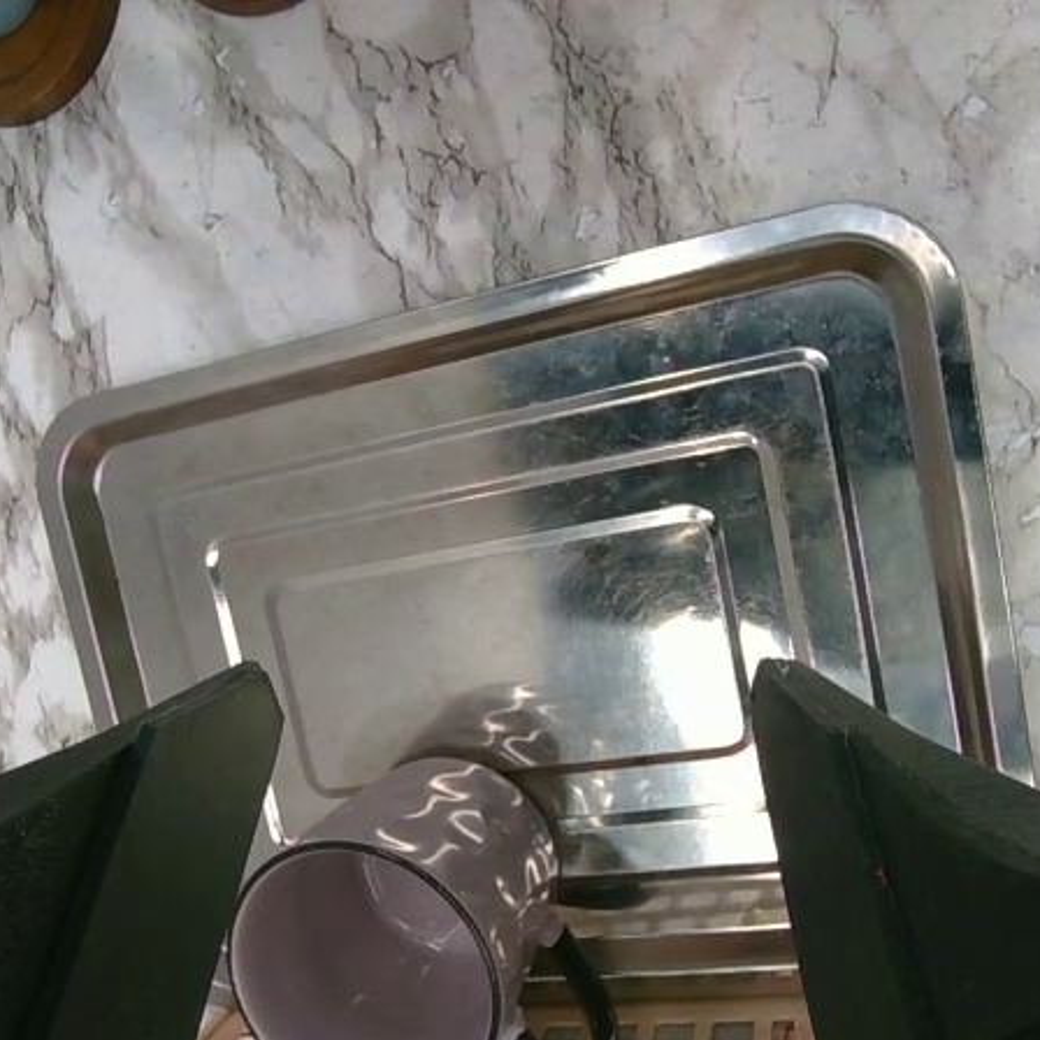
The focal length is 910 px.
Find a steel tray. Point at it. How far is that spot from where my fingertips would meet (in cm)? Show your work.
Where the fingertips would meet: pixel (512, 682), depth ≈ 14.9 cm
Steel tray: pixel (530, 516), depth ≈ 32.6 cm
Ahead = object depth - fingertip depth = 32.6 - 14.9 = 17.7 cm
Right of the fingertips ≈ -0.2 cm
Down from the fingertips ≈ -3.7 cm
Total distance = sqrt(ahead^2 + right^2 + down^2) = sqrt(17.7^2 + (-0.2)^2 + (-3.7)^2) = 18.1 cm
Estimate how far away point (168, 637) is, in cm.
37.2
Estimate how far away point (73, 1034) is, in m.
0.09
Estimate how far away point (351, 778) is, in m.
0.36
